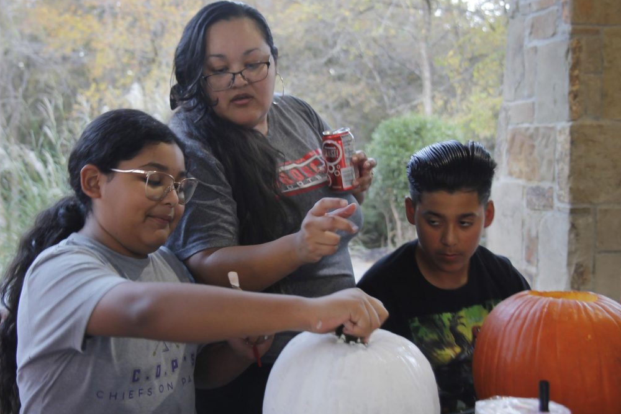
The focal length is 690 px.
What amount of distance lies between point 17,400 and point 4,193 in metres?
3.33

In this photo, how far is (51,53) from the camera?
7626 mm

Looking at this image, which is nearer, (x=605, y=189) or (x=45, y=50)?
(x=605, y=189)

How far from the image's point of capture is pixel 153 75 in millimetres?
7219

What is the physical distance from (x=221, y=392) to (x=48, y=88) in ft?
21.8

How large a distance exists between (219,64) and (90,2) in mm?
6450

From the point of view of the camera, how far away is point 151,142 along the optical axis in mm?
1476

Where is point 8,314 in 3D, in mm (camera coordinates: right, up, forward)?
(-718, -256, 1619)

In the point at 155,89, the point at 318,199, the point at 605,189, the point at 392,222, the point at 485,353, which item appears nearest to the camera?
the point at 485,353

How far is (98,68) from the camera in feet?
24.6

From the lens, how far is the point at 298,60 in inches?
322

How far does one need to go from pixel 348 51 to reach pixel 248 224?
22.5 ft

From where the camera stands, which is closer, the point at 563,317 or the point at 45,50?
the point at 563,317

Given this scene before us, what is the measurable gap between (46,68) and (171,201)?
6988mm

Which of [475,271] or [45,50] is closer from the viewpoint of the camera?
[475,271]

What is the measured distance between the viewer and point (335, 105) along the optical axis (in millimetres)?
8335

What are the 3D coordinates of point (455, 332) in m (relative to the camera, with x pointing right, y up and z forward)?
(0.37, -0.32, 1.78)

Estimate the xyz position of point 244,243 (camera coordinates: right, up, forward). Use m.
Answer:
(-0.17, -0.09, 1.78)

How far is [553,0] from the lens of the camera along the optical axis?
10.4ft

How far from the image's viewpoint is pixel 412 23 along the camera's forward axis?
26.4ft

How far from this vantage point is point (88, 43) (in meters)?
7.81

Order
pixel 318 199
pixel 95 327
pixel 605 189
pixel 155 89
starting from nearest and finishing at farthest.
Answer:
pixel 95 327
pixel 318 199
pixel 605 189
pixel 155 89

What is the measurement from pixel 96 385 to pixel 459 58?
23.4ft
